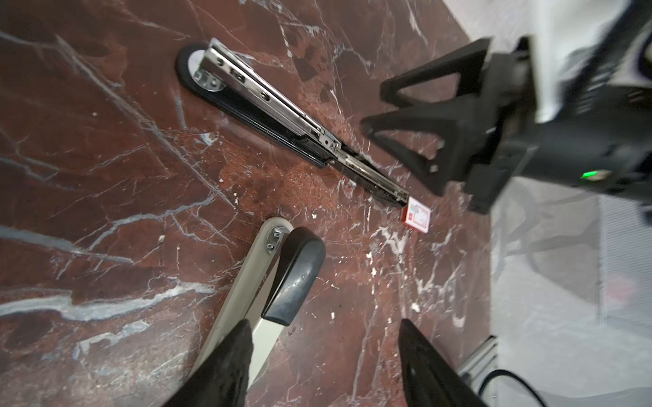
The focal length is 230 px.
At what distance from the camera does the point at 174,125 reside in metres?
0.172

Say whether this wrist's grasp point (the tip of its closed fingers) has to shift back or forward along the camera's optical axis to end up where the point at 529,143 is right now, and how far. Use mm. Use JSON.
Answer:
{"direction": "forward", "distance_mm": 18}

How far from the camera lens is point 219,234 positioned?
19.1 centimetres

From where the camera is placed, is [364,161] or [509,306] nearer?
[364,161]

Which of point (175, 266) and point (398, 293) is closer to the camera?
point (175, 266)

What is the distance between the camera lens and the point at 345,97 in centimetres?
28.5

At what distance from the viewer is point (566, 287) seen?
56.1 centimetres

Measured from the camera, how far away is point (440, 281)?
44.5 cm

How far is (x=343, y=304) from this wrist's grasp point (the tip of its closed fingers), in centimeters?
19.9

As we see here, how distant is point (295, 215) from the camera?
0.239 meters

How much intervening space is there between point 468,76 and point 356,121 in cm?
14.6

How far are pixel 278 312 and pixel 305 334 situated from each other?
0.342 ft

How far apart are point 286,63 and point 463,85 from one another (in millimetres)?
163

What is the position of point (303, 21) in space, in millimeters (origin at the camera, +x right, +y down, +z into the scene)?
(-23, -182, 245)

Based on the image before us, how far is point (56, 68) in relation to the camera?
135 mm

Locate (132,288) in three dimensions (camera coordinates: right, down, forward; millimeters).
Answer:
(-131, 55, 156)

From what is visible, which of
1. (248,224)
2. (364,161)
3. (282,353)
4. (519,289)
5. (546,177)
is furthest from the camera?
(519,289)

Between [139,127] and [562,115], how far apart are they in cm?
25.8

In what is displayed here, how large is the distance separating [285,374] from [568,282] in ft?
2.359

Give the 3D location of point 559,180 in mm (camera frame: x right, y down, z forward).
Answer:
(143, -12, 139)

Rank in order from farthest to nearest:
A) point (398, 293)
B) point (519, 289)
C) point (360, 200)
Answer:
point (519, 289) → point (398, 293) → point (360, 200)

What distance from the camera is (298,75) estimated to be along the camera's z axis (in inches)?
9.48

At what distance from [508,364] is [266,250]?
79.8 centimetres

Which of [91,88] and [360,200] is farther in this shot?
[360,200]

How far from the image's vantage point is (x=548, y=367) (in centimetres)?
57.3

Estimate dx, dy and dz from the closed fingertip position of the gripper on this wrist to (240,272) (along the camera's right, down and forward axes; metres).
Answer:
(-0.072, 0.006, 0.105)

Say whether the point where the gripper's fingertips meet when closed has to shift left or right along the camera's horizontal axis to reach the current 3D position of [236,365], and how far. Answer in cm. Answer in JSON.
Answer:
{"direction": "left", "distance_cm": 3.0}
